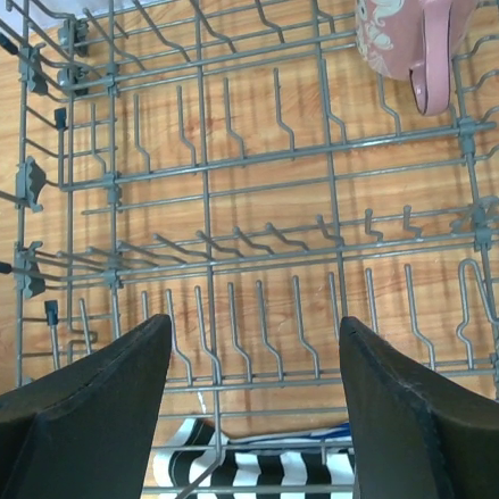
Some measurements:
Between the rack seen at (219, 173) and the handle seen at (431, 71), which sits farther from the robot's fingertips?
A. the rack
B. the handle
A.
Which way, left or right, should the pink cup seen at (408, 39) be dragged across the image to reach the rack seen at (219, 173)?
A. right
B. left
B.
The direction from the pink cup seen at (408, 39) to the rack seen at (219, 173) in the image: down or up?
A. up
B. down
B.
